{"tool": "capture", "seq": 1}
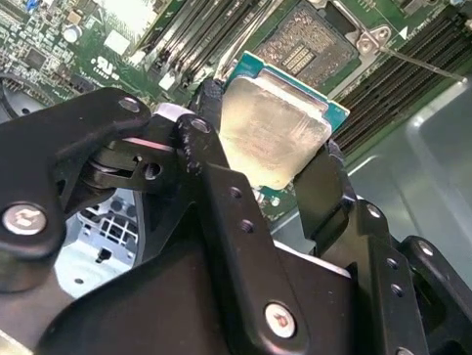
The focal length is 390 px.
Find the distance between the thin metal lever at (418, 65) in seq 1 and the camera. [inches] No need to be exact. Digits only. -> 10
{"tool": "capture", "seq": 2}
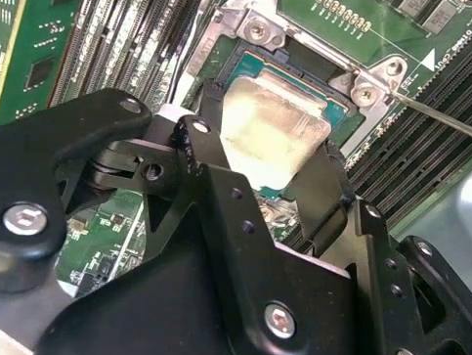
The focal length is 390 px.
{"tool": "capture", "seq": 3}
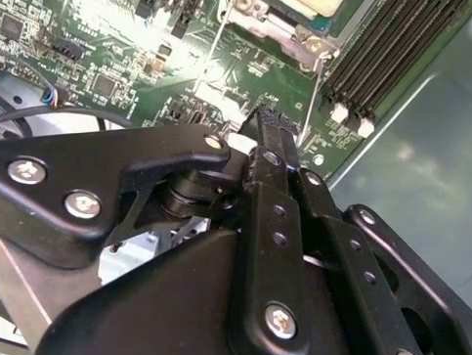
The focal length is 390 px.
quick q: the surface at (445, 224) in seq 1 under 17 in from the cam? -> Yes
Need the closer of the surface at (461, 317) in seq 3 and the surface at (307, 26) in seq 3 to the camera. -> surface at (461, 317) in seq 3
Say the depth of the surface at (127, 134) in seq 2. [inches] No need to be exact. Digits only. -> 4
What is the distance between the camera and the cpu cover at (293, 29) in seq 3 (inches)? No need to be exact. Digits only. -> 8
